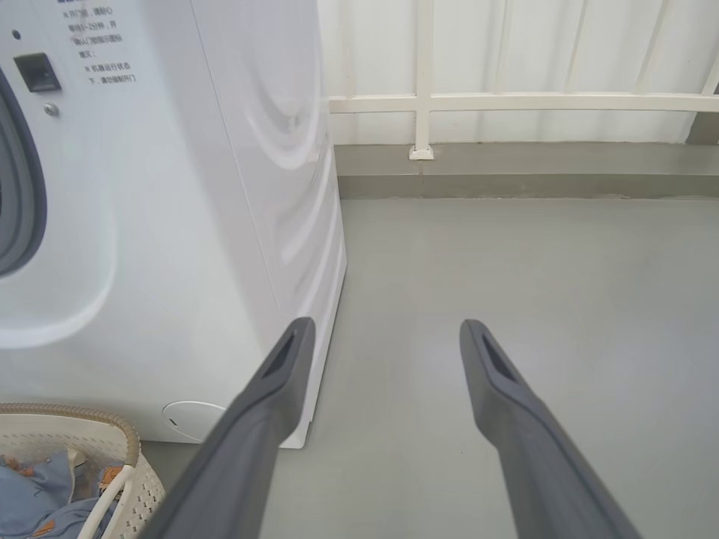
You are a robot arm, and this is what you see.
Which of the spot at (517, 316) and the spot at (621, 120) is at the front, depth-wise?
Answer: The spot at (517, 316)
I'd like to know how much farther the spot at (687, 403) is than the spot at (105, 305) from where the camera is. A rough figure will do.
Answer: Approx. 148 mm
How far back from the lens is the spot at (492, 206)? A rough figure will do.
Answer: Approx. 940 mm
